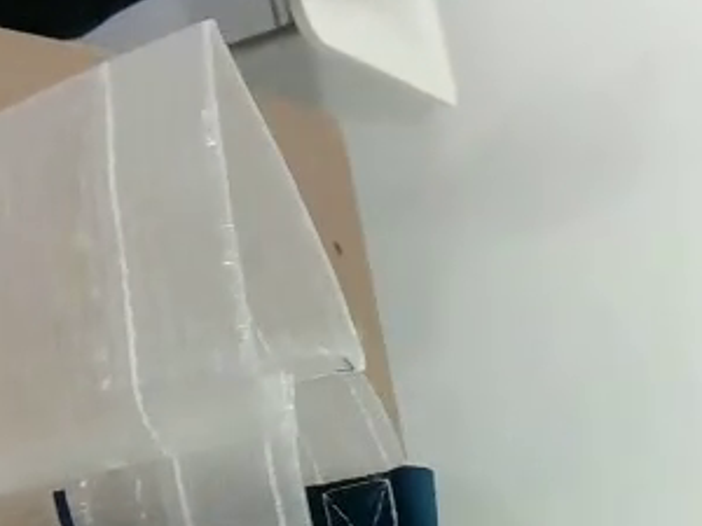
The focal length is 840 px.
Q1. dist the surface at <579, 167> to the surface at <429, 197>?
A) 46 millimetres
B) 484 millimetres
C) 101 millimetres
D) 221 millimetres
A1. D)

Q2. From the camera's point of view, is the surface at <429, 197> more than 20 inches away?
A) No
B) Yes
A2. B)

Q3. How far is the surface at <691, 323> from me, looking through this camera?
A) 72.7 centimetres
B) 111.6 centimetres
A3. B)

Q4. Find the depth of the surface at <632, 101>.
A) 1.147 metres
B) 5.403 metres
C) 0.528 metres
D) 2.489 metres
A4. A)

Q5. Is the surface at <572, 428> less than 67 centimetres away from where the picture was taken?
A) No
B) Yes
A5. A)

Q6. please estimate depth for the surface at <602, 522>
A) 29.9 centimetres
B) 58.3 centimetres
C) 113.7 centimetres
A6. C)

